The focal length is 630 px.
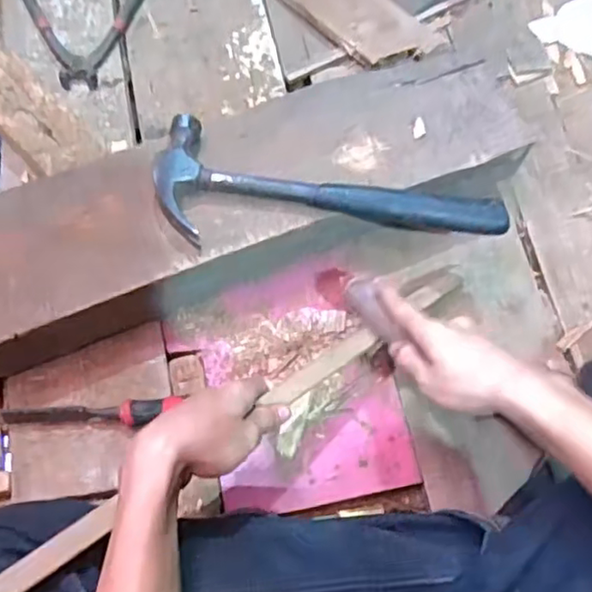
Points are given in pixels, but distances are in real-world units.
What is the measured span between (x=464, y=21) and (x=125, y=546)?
0.74 meters

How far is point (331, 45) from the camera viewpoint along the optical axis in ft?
2.60

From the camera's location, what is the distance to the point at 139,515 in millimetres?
364

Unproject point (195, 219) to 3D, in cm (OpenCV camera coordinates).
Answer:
(-9.3, -6.9, 58.5)

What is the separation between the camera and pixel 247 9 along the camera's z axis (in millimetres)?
822

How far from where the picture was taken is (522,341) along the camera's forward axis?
0.66 metres

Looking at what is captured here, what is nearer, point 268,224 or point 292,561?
point 292,561

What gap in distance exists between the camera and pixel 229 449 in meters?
0.41

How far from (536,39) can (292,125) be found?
1.228ft

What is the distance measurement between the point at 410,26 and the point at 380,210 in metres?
0.34

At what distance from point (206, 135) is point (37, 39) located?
29.6 cm

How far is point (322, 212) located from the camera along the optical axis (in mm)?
587

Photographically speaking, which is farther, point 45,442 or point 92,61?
point 92,61

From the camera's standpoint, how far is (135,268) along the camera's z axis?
0.57 metres

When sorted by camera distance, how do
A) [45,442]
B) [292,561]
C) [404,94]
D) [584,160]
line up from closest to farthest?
[292,561] → [45,442] → [404,94] → [584,160]

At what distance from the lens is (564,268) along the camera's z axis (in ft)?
2.28

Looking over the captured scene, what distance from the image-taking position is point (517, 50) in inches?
31.79

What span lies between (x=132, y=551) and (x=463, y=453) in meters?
0.35

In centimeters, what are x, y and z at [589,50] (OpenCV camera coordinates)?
(36.6, -30.4, 81.9)

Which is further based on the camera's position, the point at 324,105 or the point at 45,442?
the point at 324,105

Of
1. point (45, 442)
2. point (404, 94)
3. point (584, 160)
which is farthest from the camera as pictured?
point (584, 160)

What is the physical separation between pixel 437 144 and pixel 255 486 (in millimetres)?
375

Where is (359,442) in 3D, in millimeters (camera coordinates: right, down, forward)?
(61, 143, 607)
